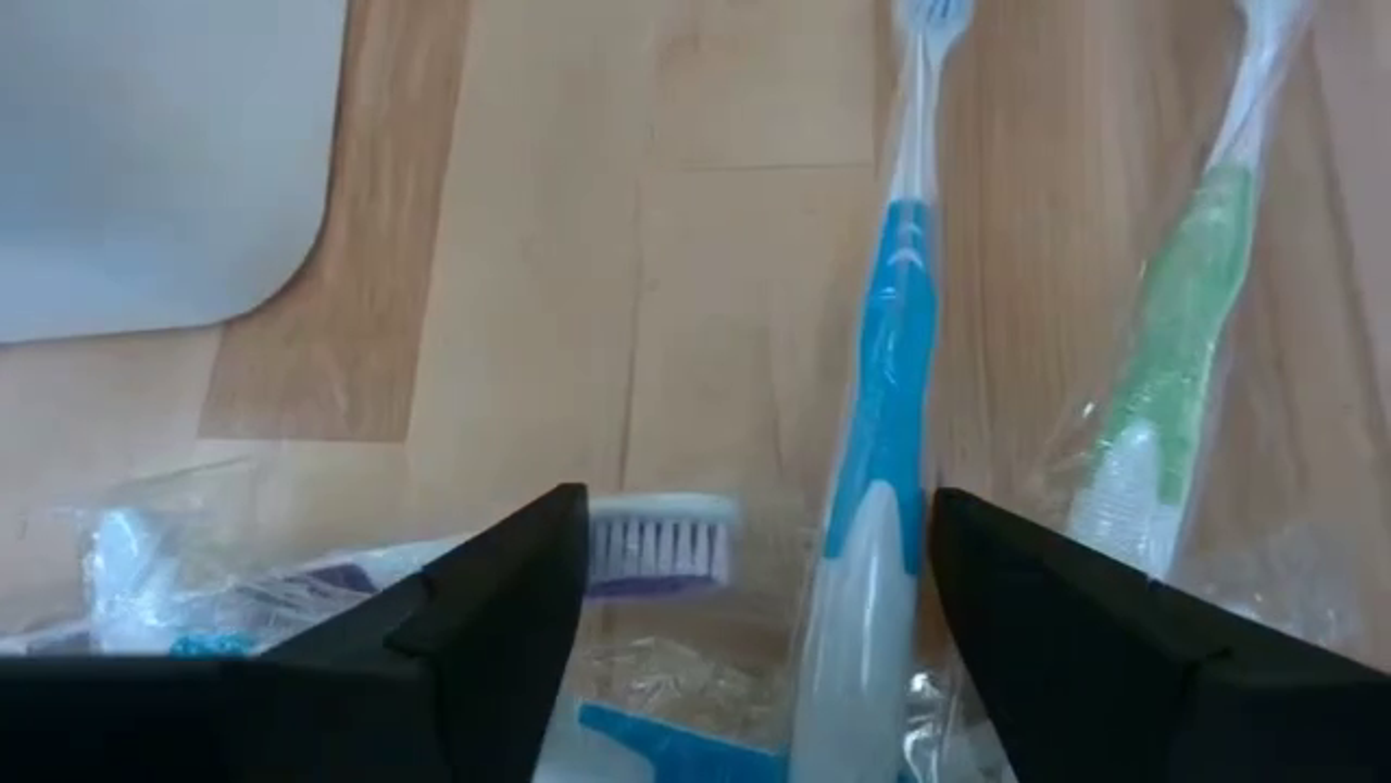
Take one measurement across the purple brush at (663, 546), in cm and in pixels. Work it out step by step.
Real size ~ 1.7 cm
Endpoints: (663, 494), (663, 594)
Apparent size = 594 - 494 = 100 px
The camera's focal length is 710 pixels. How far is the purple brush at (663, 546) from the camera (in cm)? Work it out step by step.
Depth = focal length * real size / apparent size = 710 * 1.7 / 100 = 12.1 cm
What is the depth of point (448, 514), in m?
0.129
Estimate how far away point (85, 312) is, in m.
0.143
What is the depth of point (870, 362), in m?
0.119
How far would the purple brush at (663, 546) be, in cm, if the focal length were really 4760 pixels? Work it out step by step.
Depth = focal length * real size / apparent size = 4760 * 1.7 / 100 = 80.9 cm
